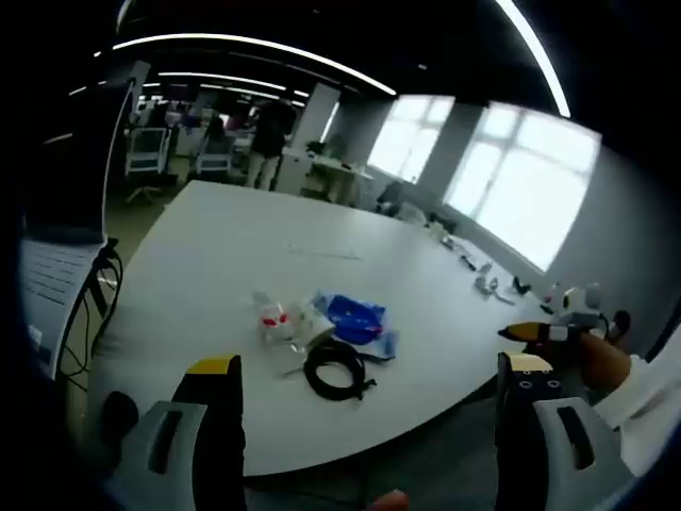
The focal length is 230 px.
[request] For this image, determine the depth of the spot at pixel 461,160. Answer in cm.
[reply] 276.7 cm.
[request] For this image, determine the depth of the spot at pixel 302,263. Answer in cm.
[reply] 64.7 cm.
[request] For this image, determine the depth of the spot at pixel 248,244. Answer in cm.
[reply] 61.5 cm.
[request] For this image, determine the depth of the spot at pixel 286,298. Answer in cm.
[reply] 49.6 cm.
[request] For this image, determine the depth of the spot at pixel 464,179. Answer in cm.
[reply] 275.2 cm.
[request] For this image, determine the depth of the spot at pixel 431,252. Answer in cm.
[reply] 125.0 cm.
